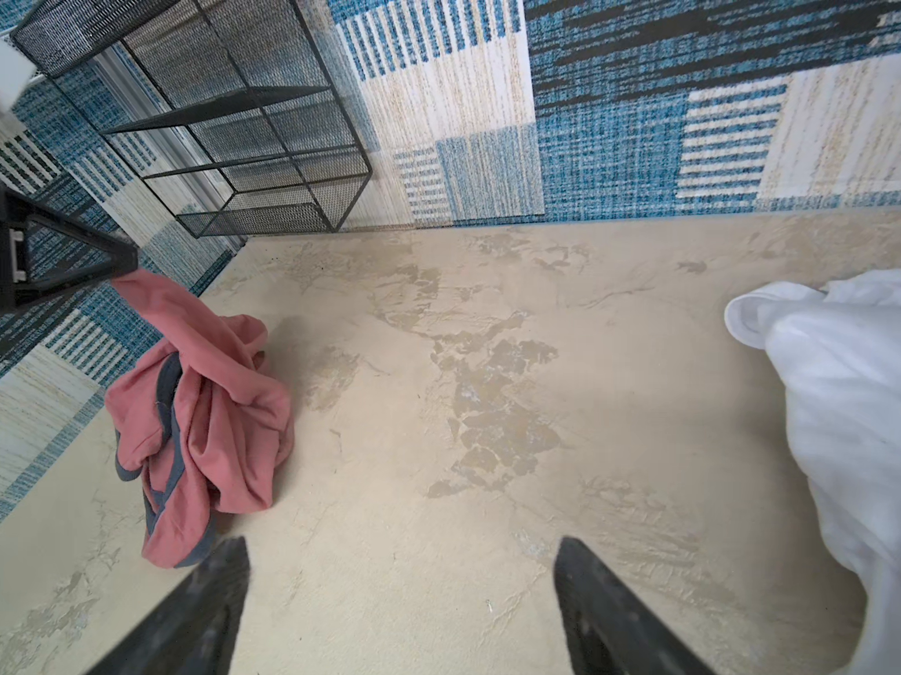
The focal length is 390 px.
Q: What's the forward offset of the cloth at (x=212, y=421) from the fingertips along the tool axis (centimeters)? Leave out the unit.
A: 22
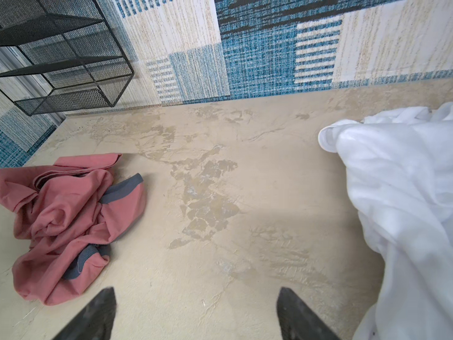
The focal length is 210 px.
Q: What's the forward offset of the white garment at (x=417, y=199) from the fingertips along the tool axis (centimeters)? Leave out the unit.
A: 9
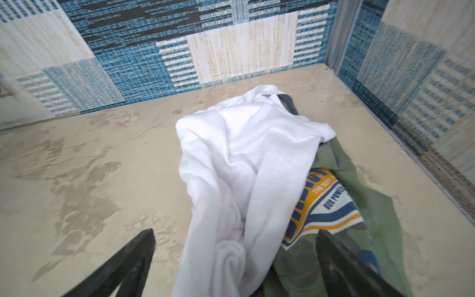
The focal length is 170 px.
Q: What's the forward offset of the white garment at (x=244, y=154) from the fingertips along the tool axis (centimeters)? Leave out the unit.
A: 12
